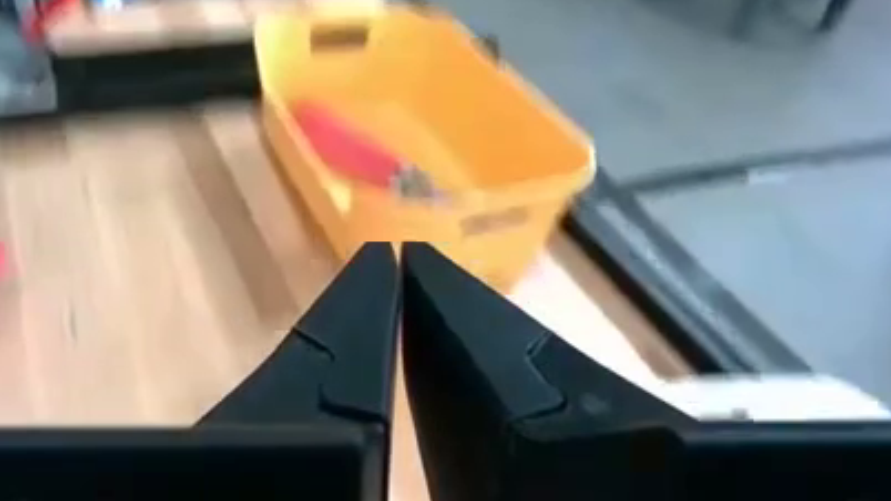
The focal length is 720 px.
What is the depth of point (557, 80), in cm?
245.0
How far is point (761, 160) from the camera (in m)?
2.203
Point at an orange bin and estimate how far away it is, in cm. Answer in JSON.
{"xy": [397, 65], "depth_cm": 53.0}
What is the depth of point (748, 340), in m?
1.545
